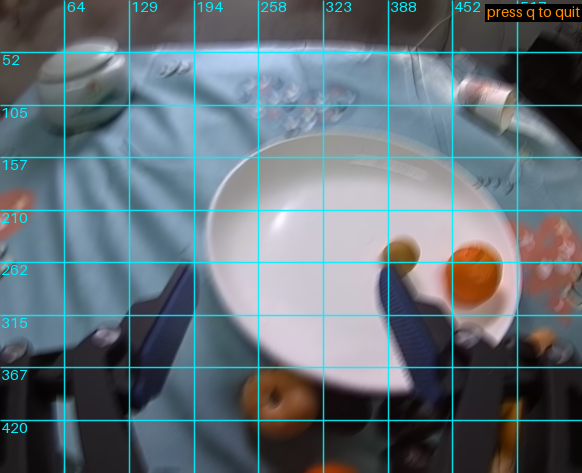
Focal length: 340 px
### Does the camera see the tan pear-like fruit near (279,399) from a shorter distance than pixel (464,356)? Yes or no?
no

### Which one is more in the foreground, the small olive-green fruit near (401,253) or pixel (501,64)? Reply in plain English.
the small olive-green fruit near (401,253)

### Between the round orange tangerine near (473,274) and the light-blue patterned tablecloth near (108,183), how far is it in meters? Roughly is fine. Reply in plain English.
~0.33 m

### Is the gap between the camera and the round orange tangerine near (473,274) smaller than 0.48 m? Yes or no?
yes

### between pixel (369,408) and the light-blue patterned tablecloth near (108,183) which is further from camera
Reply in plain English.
the light-blue patterned tablecloth near (108,183)

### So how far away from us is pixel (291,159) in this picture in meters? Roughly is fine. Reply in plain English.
Pixel (291,159) sits about 0.31 m away.

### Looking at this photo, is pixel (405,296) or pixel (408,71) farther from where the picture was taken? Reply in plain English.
My answer is pixel (408,71).

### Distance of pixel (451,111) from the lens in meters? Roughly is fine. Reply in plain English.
0.45 m from the camera.

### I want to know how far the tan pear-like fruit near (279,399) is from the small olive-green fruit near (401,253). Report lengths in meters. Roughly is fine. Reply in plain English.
It's about 0.14 m.

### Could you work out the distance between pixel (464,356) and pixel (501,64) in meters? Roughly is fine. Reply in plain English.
It comes to 1.46 m.

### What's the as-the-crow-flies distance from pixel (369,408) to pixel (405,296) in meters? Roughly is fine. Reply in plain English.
~0.12 m

